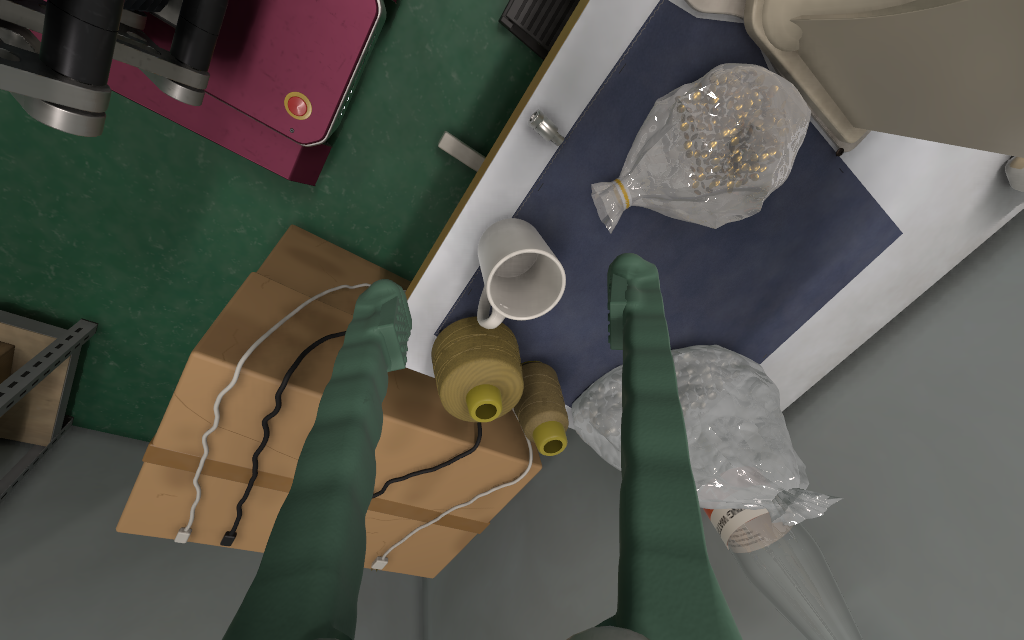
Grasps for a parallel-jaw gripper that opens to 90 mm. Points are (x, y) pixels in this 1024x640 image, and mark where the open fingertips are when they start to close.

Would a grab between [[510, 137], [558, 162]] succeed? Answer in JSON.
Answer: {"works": false, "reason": "misses"}

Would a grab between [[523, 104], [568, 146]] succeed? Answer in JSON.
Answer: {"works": true}

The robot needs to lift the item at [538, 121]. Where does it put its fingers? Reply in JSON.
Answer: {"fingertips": [[533, 144], [557, 111]]}

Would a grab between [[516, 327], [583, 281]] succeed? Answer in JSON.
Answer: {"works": false, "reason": "slips"}

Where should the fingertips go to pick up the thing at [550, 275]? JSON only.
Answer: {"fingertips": [[481, 290], [560, 253]]}

